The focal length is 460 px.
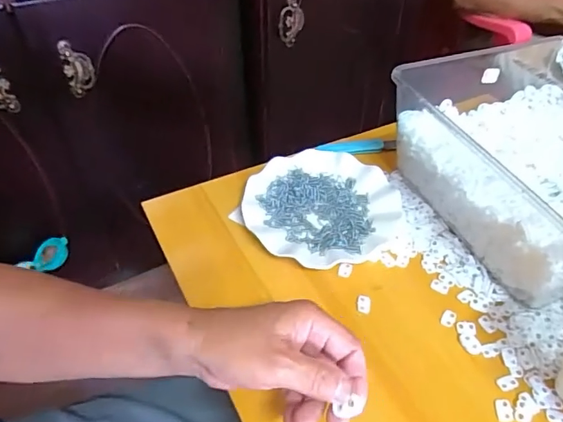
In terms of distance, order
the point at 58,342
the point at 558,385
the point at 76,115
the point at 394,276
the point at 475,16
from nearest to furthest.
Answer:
the point at 58,342, the point at 558,385, the point at 394,276, the point at 76,115, the point at 475,16

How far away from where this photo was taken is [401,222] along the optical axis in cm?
52.5

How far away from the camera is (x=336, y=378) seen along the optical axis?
0.31 metres

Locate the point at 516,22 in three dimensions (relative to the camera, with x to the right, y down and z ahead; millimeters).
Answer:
(532, -426, 983)

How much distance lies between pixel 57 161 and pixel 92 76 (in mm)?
153

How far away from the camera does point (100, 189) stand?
2.763ft

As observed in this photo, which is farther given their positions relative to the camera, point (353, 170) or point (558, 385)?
point (353, 170)

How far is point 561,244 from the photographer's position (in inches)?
15.28

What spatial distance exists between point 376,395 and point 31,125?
2.132 feet

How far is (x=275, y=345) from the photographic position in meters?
0.31

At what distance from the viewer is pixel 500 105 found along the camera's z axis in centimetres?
60.5

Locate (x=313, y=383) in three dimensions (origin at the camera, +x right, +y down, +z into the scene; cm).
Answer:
(2.2, 11.5, 30.4)

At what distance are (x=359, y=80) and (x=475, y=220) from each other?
54.8 cm

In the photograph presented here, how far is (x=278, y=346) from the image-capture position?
12.17 inches

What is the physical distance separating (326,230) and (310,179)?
0.09 meters

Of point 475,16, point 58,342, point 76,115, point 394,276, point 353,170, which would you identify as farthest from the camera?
point 475,16

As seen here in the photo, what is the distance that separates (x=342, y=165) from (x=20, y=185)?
53.1 cm

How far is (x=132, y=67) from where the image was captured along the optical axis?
776mm

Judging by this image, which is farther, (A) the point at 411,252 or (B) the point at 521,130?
(B) the point at 521,130

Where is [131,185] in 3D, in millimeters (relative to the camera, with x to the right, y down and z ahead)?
(-275, -47, 871)

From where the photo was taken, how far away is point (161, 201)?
572mm

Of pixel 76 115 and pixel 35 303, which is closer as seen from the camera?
pixel 35 303

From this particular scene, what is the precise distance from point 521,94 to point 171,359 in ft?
1.90
